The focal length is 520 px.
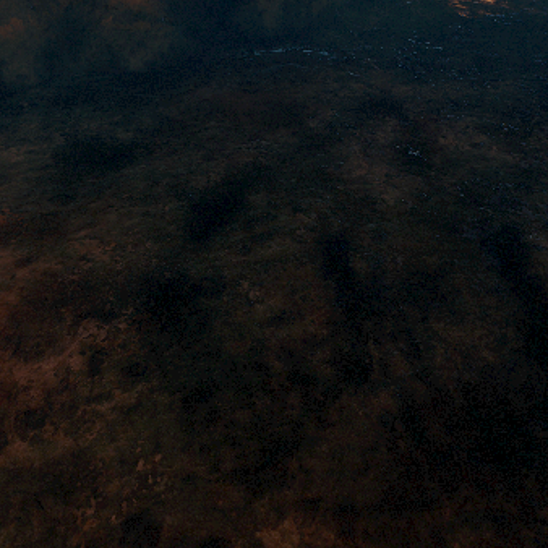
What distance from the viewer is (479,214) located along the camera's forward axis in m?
4.93

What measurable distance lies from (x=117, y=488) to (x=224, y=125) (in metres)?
4.35

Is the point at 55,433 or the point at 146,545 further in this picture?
the point at 55,433

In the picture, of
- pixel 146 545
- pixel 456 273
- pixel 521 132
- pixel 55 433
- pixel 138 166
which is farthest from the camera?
pixel 521 132

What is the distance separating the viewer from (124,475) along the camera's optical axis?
3.11 meters

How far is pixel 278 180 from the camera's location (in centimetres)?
532

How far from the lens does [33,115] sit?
6581 millimetres

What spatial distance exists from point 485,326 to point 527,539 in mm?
1405

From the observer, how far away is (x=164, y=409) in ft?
11.1

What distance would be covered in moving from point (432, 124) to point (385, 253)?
8.55ft

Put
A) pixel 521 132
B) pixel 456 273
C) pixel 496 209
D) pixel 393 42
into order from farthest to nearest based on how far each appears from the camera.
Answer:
pixel 393 42
pixel 521 132
pixel 496 209
pixel 456 273

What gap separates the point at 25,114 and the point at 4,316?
3.78 metres

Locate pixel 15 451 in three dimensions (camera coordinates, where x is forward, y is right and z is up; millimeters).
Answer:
(3323, -1542, -1030)

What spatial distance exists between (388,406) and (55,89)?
251 inches

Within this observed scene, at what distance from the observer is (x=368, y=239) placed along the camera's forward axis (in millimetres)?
4622

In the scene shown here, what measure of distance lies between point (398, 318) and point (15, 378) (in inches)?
107

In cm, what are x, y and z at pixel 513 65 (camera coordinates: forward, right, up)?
(757, 370, 323)

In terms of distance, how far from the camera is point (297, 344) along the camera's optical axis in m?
3.69

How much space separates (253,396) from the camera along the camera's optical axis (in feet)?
11.2

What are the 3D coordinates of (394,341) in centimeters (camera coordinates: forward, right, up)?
(380, 87, -45)

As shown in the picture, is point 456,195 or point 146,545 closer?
point 146,545

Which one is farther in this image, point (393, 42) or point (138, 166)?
point (393, 42)

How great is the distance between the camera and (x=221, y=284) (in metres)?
4.14
